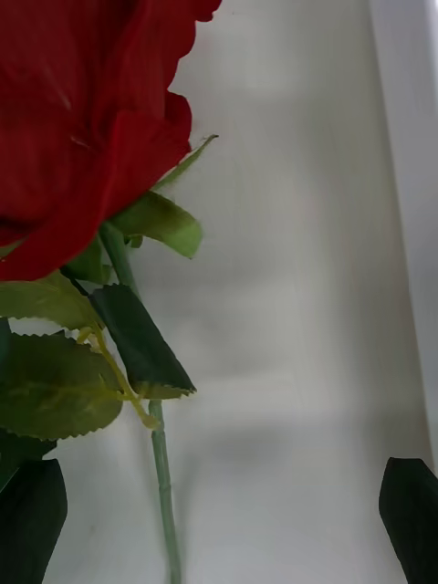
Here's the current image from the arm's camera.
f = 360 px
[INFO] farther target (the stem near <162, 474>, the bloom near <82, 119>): The stem
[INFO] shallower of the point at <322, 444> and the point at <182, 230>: The point at <182, 230>
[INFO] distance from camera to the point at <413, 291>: 14.3 centimetres
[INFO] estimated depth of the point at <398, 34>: 11.7 centimetres
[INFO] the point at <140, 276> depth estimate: 13.8 centimetres
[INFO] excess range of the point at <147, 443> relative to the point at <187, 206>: 2.8 centimetres
